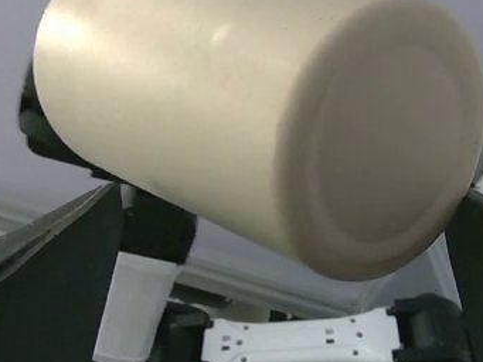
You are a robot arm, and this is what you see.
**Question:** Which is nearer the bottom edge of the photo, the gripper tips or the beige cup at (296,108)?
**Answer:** The gripper tips are closer to the bottom edge than the beige cup at (296,108).

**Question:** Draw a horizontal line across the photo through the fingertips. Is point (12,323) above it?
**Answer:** No.

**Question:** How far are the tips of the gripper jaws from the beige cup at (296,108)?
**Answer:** 52 millimeters, roughly.

